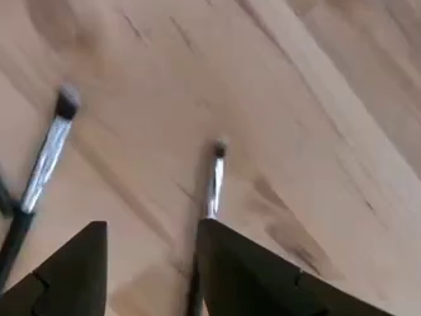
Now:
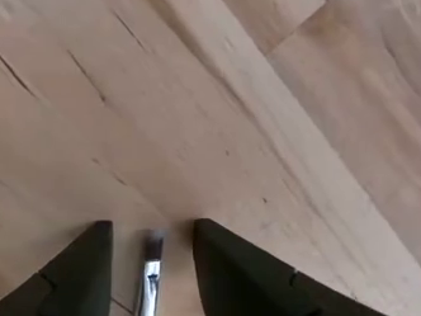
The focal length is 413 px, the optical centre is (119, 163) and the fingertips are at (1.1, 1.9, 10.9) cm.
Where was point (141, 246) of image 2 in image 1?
[212, 149]
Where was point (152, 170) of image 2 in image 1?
[220, 98]
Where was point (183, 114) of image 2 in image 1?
[243, 59]
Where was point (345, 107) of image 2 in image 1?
[358, 55]
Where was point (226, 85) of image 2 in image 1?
[273, 40]
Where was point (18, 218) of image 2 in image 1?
[127, 129]
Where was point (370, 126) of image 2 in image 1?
[379, 70]
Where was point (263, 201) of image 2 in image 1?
[298, 124]
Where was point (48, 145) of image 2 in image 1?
[152, 78]
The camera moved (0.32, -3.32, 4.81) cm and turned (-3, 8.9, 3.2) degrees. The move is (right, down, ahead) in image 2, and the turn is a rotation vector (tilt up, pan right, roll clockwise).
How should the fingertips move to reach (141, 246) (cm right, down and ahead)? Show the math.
In image 1: (212, 149)
Lens distortion: small
Without the rotation = (212, 149) rotated by (3, -8.9, -3.2) degrees = (145, 125)
Parallax in y = 125 - 246 = -121 px
Pixels from centre = 125 - 163 = -38 px
Depth = (focal length × move down - pixels from centre × move ahead) / parallax = (413 × (-3.32) - (-38) × 4.81) / (-121) = (-1371.16 - (-182.78)) / (-121) = -1188.38 / (-121) = 9.8 cm
Right of the camera = (x - centre x) × depth / focal length = (141 - 119) × 9.8 / 413 = 0.5 cm
Down from the camera = (y - centre y) × depth / focal length = (246 - 163) × 9.8 / 413 = 2.0 cm
Offset = (right, down, depth) - fingertips = (0.5, 2.0, 9.8) - (1.1, 1.9, 10.9) = (-0.6, 0.1, -1.1) cm
Would closing now pinch that exact spot? yes
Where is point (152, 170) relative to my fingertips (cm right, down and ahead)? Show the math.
In image 1: (220, 98)
Lens distortion: small
Without the rotation = (220, 98) rotated by (3, -8.9, -3.2) degrees = (150, 74)
Parallax in y = 74 - 170 = -96 px
Pixels from centre = 74 - 163 = -89 px
Depth = (focal length × move down - pixels from centre × move ahead) / parallax = (413 × (-3.32) - (-89) × 4.81) / (-96) = (-1371.16 - (-428.09)) / (-96) = -943.07 / (-96) = 9.8 cm
Right of the camera = (x - centre x) × depth / focal length = (152 - 119) × 9.8 / 413 = 0.8 cm
Down from the camera = (y - centre y) × depth / focal length = (170 - 163) × 9.8 / 413 = 0.2 cm
Offset = (right, down, depth) - fingertips = (0.8, 0.2, 9.8) - (1.1, 1.9, 10.9) = (-0.3, -1.7, -1.1) cm
Would closing now pinch that exact spot? no
